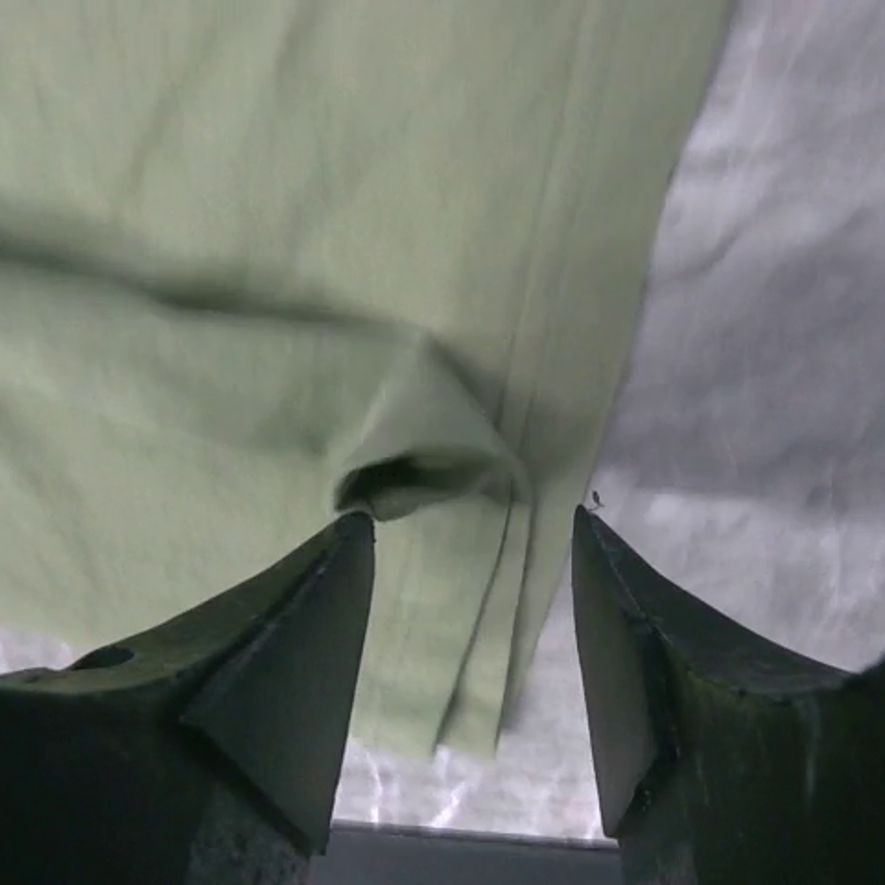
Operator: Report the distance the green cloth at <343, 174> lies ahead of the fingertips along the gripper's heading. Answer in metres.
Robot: approximately 0.046 metres
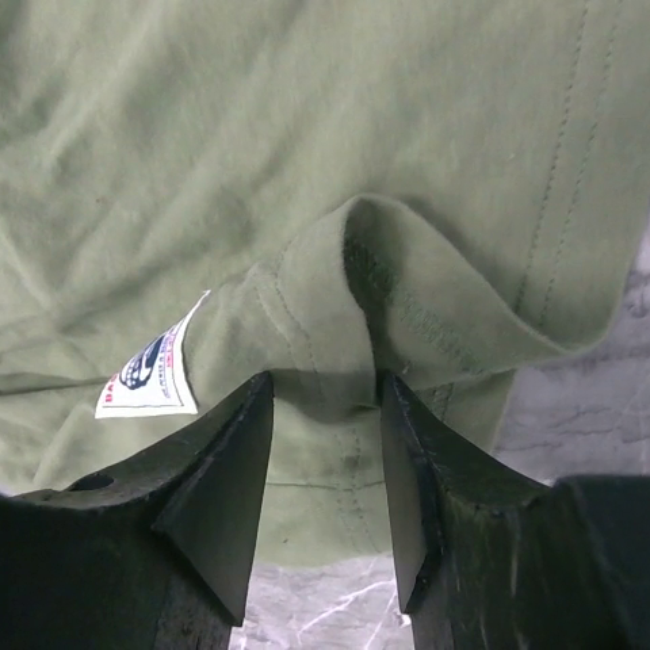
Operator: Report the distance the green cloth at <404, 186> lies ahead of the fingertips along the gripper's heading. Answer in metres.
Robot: approximately 0.031 metres
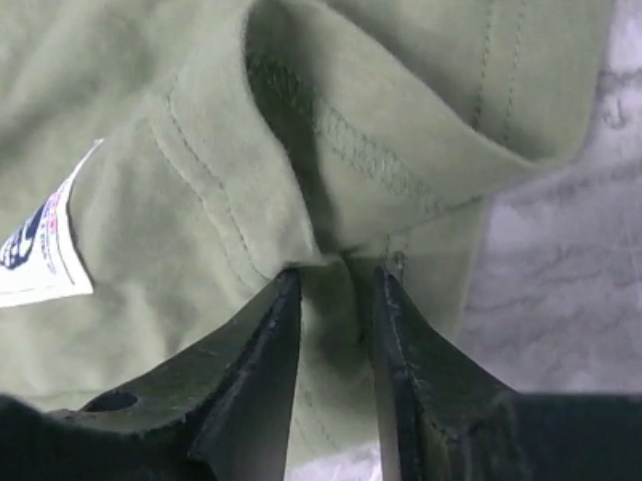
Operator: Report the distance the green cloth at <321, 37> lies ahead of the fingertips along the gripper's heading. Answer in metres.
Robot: approximately 0.021 metres
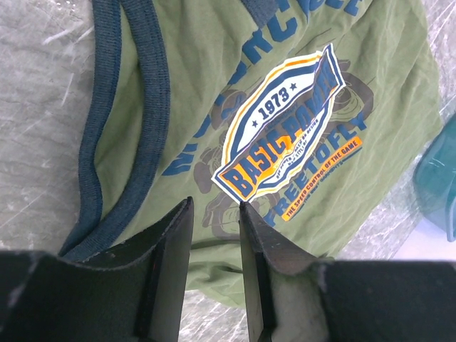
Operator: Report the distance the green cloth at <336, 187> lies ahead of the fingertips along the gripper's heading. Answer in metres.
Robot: approximately 0.143 metres
